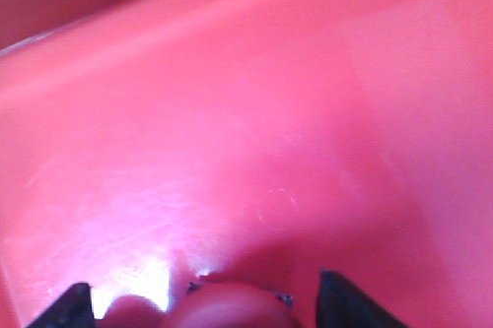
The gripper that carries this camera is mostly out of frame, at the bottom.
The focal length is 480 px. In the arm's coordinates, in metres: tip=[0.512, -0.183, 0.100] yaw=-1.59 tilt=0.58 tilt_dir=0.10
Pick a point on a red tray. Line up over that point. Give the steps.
Red tray: at (143, 127)
Going straight down, the gripper lands at: (213, 315)
Offset right in the image ≈ -0.032 m
Offset up in the image ≈ 0.072 m
Image right, in the arm's axes = (cos(yaw), sin(yaw)) = (cos(-1.59), sin(-1.59)) = (-0.019, -1.000)
Image up, in the arm's axes = (-sin(yaw), cos(yaw)) = (1.000, -0.019)
Move = offset right × image right + offset up × image up = -0.032 × (-0.019, -1.000) + 0.072 × (1.000, -0.019) = (0.073, 0.031) m
Target = tip + move = (0.512, -0.183) + (0.073, 0.031) = (0.585, -0.152) m
Distance to move = √(0.073² + 0.031²) = 0.079 m
Already lined up (within 0.02 m)? 0.079 ≥ 0.02, so no
